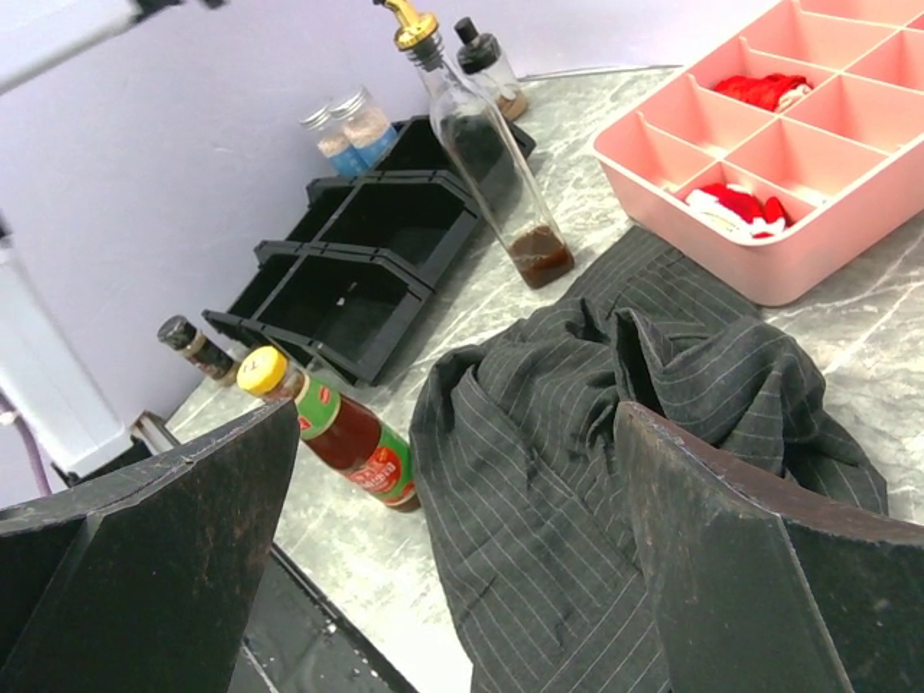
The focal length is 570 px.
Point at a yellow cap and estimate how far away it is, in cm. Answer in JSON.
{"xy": [262, 371], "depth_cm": 36.8}
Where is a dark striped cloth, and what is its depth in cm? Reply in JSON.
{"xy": [511, 429], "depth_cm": 42.7}
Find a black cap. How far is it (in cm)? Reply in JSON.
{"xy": [178, 332], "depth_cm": 68.0}
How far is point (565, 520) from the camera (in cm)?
37.3
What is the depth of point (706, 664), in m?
0.089
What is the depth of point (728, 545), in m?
0.080
